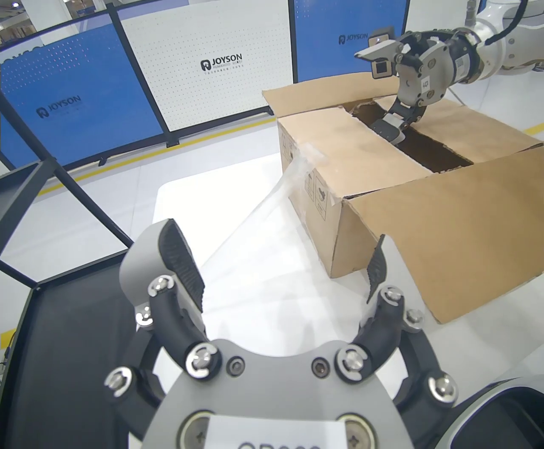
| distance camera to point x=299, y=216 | 15.3 inches. |
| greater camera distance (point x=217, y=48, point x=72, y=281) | Point x=217, y=48. |
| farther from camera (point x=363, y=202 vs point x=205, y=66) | Point x=205, y=66. |
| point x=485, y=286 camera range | 5.2 inches. |
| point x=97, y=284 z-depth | 23.1 inches. |
